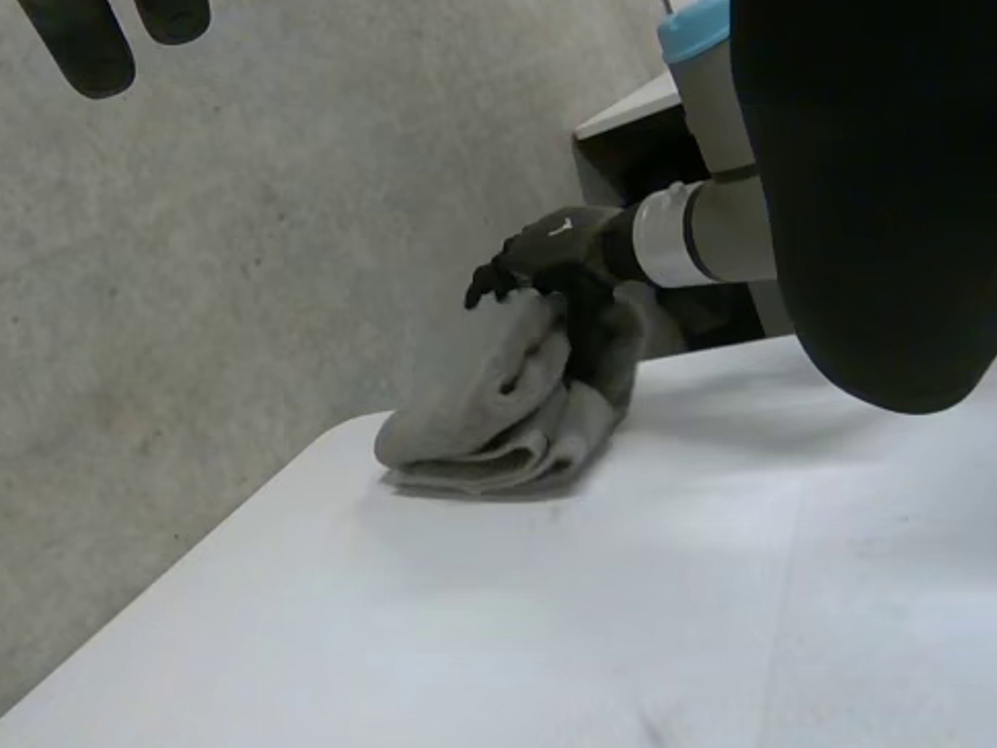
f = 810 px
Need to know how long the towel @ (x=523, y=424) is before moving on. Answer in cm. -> About 21.0 centimetres.
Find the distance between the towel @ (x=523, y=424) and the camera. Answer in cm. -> About 56.9 centimetres.
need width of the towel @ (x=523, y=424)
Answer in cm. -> About 9.9 centimetres.
